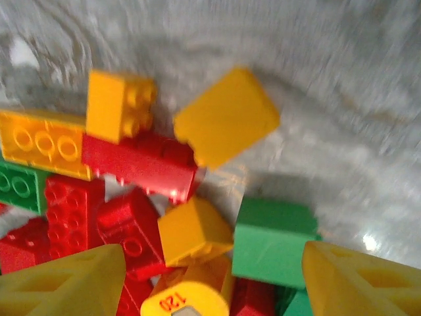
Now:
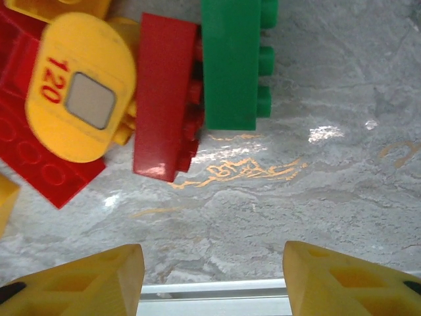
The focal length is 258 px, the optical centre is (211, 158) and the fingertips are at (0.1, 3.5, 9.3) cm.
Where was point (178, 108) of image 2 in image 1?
out of view
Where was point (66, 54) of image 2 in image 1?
[188, 296]
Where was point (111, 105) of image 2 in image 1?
out of view
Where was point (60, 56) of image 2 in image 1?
[184, 295]
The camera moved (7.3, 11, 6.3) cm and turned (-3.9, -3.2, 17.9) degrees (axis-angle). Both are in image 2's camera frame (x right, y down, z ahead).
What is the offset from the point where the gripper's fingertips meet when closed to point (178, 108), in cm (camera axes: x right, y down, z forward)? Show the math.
Same point in image 1: out of view, so can't triangulate
Depth ≈ 9.7 cm
Right of the camera = (x - centre x) × depth / focal length = (178 - 211) × 9.7 / 258 = -1.2 cm
Down from the camera = (y - centre y) × depth / focal length = (108 - 158) × 9.7 / 258 = -1.9 cm
Offset = (right, down, depth) - fingertips = (-1.2, -1.9, 9.7) - (0.1, 3.5, 9.3) = (-1.3, -5.4, 0.4) cm
Between the fingers? no
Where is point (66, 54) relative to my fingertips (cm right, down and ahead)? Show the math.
Same point in image 1: (188, 296)
Lens distortion: small
With the camera's turn undone = (188, 296) rotated by (3.9, 3.2, -17.9) degrees = (242, 273)
Parallax in y = 273 - 54 = 219 px
Pixels from centre = 273 - 158 = 115 px
Depth = (focal length × move down - pixels from centre × move ahead) / parallax = (258 × 11 - 115 × 6.3) / 219 = (2838 - 724.5) / 219 = 2113.5 / 219 = 9.7 cm
Right of the camera = (x - centre x) × depth / focal length = (66 - 211) × 9.7 / 258 = -5.5 cm
Down from the camera = (y - centre y) × depth / focal length = (54 - 158) × 9.7 / 258 = -3.9 cm
Offset = (right, down, depth) - fingertips = (-5.5, -3.9, 9.7) - (0.1, 3.5, 9.3) = (-5.6, -7.4, 0.4) cm
Between the fingers? no
